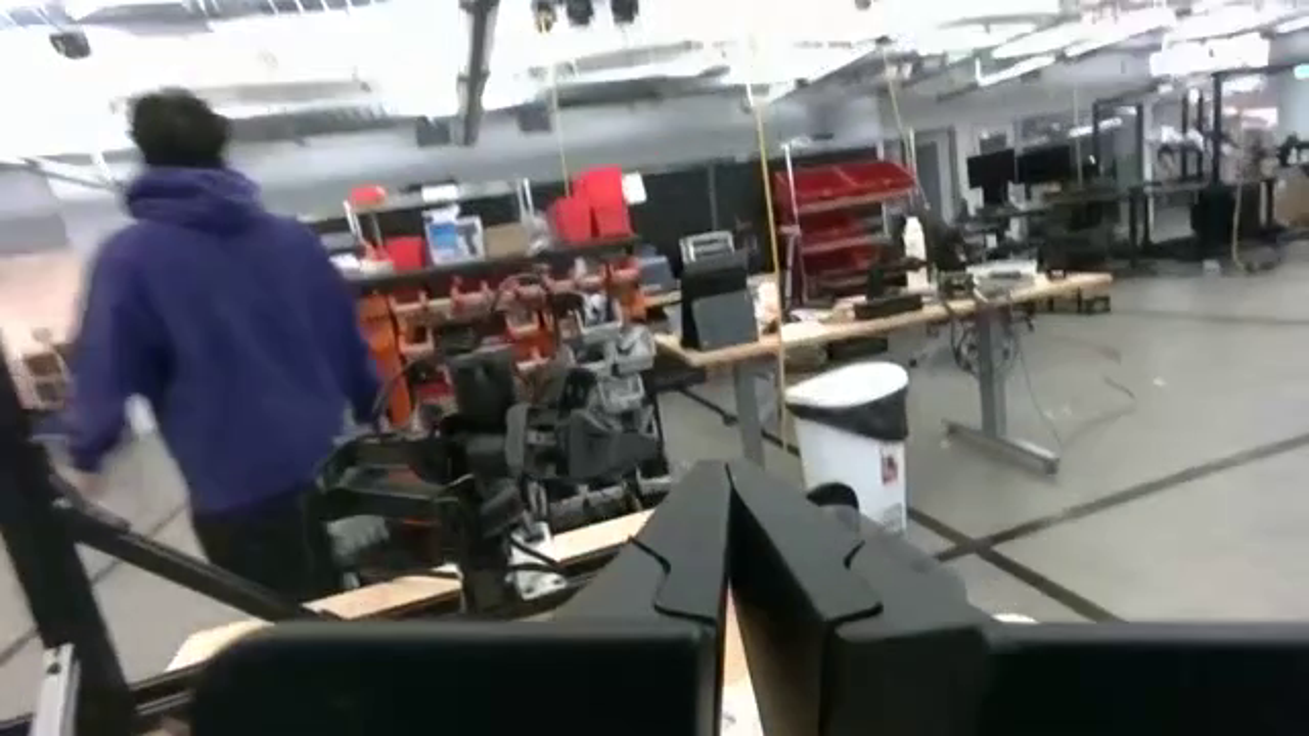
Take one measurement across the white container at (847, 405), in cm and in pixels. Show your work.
Real size ≈ 35.3 cm
Edge pixels: (800, 447), (903, 447)
Size in pixels = 903 - 800 = 103 px
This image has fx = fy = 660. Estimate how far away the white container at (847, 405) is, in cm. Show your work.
Distance from the camera = focal length * real size / size in pixels = 660 * 35.3 / 103 = 226.2 cm
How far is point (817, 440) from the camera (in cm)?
228.8
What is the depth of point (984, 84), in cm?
489.6
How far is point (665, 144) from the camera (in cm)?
482.6
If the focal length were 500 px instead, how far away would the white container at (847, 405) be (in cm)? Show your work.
Distance from the camera = focal length * real size / size in pixels = 500 * 35.3 / 103 = 171.4 cm
